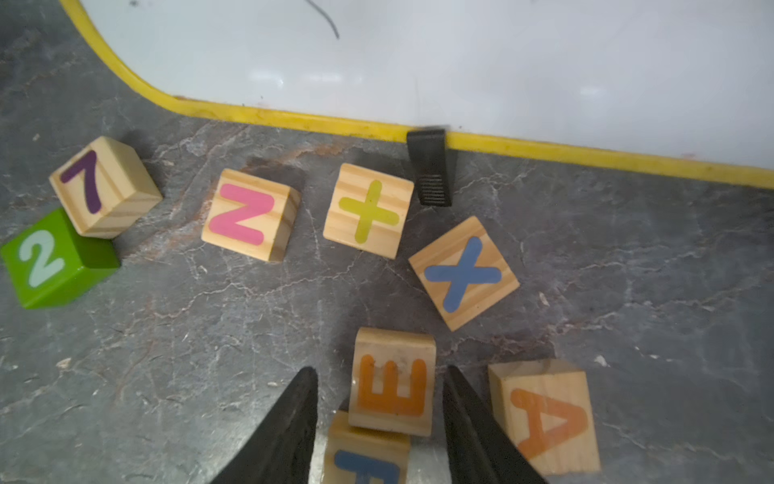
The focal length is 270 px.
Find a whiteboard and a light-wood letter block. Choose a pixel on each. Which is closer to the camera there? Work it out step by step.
Whiteboard: pixel (633, 76), depth ≈ 7.4 cm
Light-wood letter block: pixel (393, 365), depth ≈ 9.9 cm
Comparison: 7.4 < 9.9
Closer to the camera: whiteboard
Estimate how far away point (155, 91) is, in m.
0.097
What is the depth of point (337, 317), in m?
0.115
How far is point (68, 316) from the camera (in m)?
0.123
